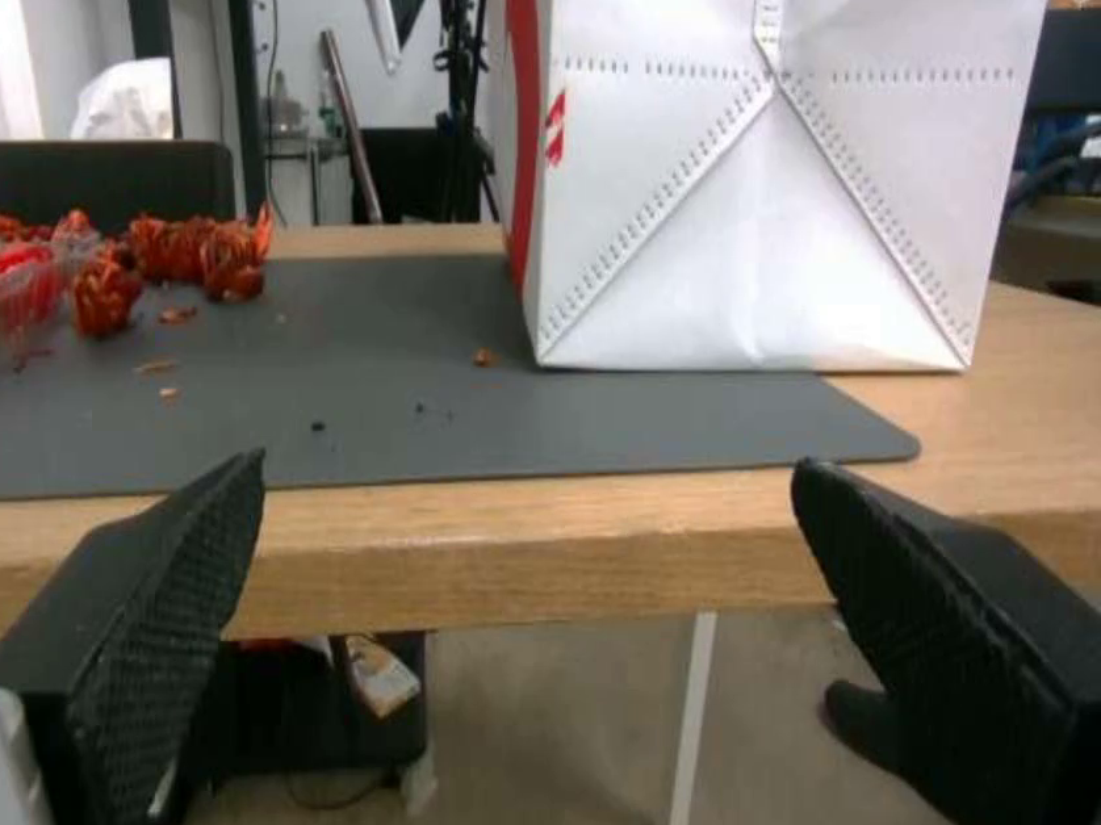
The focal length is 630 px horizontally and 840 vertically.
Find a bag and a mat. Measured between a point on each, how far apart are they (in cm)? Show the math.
Bag: at (760, 164), depth: about 26.5 cm
Mat: at (365, 389), depth: about 27.2 cm
Difference across the image: about 18.1 cm
Depth difference = 27.2 - 26.5 = 0.7 cm
Straight-line distance = sqrt(difference across the image^2 + depth difference^2) = sqrt(18.1^2 + 0.7^2) = 18.1 cm
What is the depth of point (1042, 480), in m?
0.19
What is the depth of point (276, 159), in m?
1.79
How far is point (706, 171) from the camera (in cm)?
26.6
